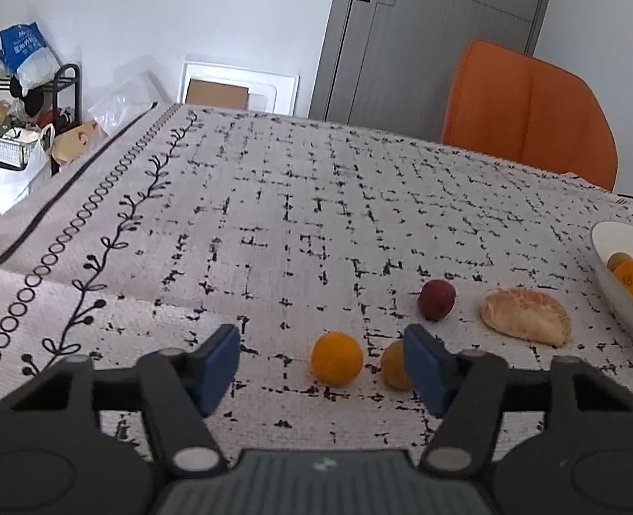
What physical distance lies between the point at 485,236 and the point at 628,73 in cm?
122.9

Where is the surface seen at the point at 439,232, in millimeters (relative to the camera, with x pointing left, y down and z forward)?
(-97, -19, 332)

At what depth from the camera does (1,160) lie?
1.28 m

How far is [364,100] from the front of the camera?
1691 millimetres

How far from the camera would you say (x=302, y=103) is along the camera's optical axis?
5.570ft

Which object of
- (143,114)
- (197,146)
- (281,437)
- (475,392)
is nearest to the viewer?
(475,392)

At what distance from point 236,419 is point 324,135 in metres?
0.38

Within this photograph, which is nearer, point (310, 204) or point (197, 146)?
point (310, 204)

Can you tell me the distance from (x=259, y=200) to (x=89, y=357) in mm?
185

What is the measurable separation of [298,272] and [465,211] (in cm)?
19.5

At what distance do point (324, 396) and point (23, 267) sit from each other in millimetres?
182

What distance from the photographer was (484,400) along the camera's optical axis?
0.252 ft

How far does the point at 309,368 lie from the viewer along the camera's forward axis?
0.21m

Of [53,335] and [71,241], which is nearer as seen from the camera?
[53,335]

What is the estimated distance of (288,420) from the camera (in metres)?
0.18

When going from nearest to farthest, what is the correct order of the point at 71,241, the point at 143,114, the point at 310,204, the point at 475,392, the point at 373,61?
1. the point at 475,392
2. the point at 71,241
3. the point at 310,204
4. the point at 143,114
5. the point at 373,61

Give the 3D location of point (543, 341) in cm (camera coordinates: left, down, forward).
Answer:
(-14.6, 5.6, 24.9)

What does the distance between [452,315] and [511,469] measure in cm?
21.1

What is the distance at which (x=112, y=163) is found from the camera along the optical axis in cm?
33.3

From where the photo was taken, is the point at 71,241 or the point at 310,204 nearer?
the point at 71,241

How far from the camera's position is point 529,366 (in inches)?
9.11

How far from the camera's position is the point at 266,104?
5.453ft

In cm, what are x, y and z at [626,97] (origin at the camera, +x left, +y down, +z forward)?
(-98.7, -49.0, 104.3)
